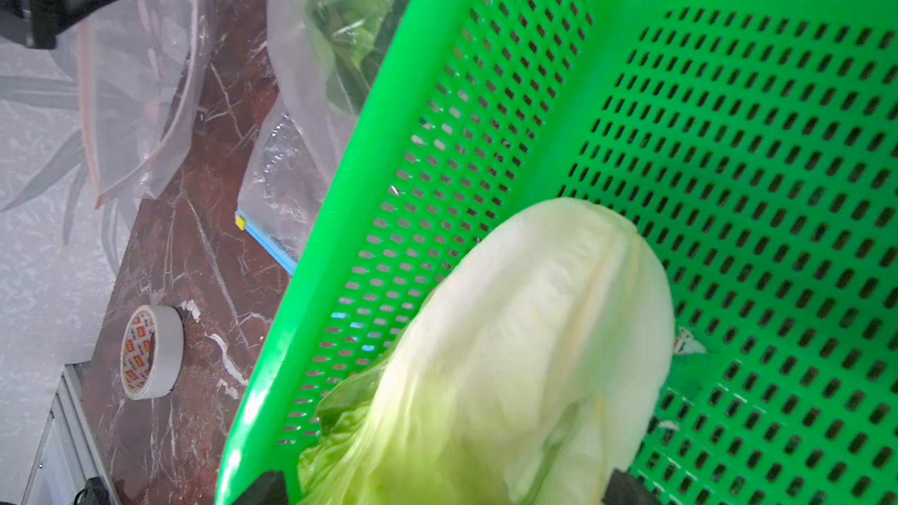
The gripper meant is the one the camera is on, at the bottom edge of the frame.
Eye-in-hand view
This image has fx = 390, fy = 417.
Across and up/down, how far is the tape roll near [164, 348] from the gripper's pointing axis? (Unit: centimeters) left 28.7 cm and down 16.3 cm
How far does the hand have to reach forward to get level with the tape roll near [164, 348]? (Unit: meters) 0.261 m
